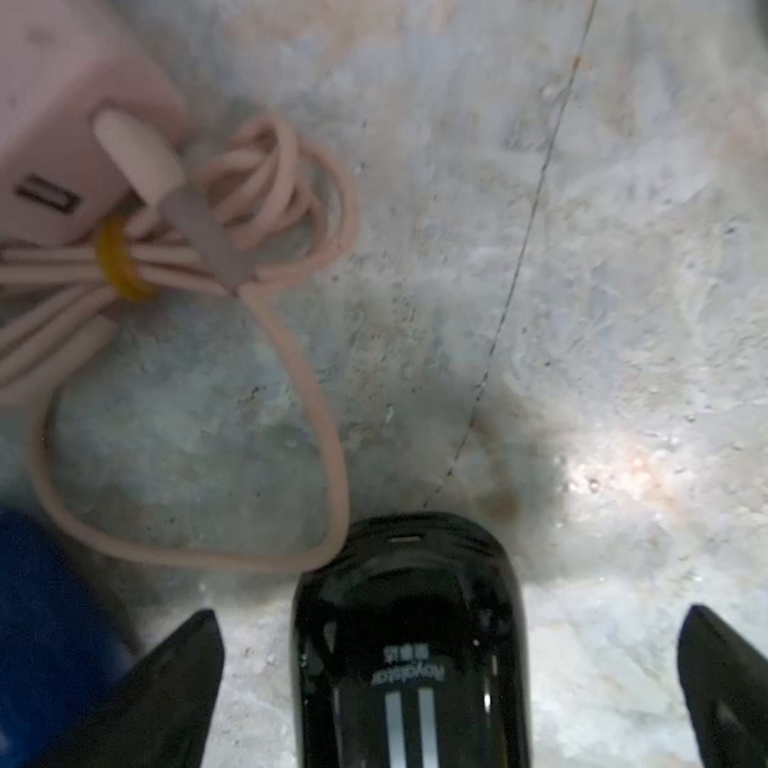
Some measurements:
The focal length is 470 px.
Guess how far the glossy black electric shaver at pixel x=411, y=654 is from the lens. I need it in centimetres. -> Estimated at 10 centimetres.
